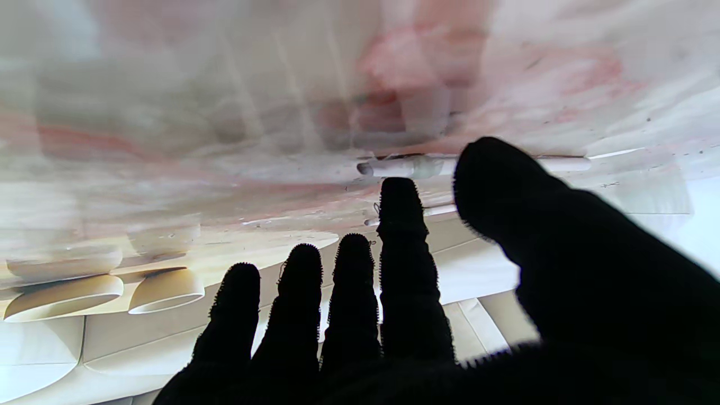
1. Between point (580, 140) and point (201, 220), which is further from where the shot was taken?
point (201, 220)
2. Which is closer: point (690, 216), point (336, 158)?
point (336, 158)
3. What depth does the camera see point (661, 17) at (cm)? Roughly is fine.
6 cm
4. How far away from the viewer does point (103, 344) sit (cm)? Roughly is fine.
49 cm
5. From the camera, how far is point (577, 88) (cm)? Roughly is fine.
9 cm
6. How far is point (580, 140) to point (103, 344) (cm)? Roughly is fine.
66 cm
